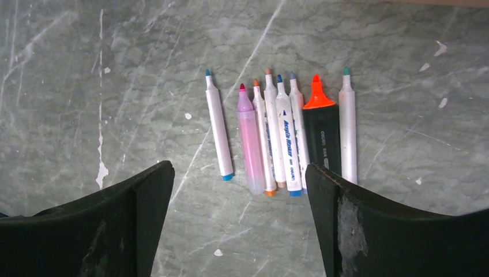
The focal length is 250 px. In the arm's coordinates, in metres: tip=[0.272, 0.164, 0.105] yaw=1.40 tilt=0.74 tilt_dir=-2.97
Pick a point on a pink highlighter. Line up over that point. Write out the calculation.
Pink highlighter: pixel (247, 118)
Where the gripper would land: (271, 141)
Error right in the image ≈ -0.020 m
Error up in the image ≈ 0.022 m
Image right, in the arm's axes = (cos(yaw), sin(yaw)) = (cos(1.40), sin(1.40)) = (0.170, 0.985)
Image up, in the arm's axes = (-sin(yaw), cos(yaw)) = (-0.985, 0.170)
Move = error right × image right + error up × image up = -0.020 × (0.170, 0.985) + 0.022 × (-0.985, 0.170) = (-0.025, -0.016) m
Target = tip + move = (0.272, 0.164) + (-0.025, -0.016) = (0.247, 0.148) m
Distance to move = √((-0.025)² + (-0.016)²) = 0.030 m
Lined up to begin with (within 0.02 m)? 0.030 ≥ 0.02, so no
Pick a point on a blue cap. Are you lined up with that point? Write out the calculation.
Blue cap: pixel (296, 193)
Where the gripper would land: (271, 141)
Error right in the image ≈ 0.025 m
Error up in the image ≈ -0.049 m
Image right, in the arm's axes = (cos(yaw), sin(yaw)) = (cos(1.40), sin(1.40)) = (0.170, 0.985)
Image up, in the arm's axes = (-sin(yaw), cos(yaw)) = (-0.985, 0.170)
Move = error right × image right + error up × image up = 0.025 × (0.170, 0.985) + (-0.049) × (-0.985, 0.170) = (0.053, 0.016) m
Target = tip + move = (0.272, 0.164) + (0.053, 0.016) = (0.325, 0.180) m
Distance to move = √(0.053² + 0.016²) = 0.055 m
Lined up (within 0.02 m)? 0.055 ≥ 0.02, so no
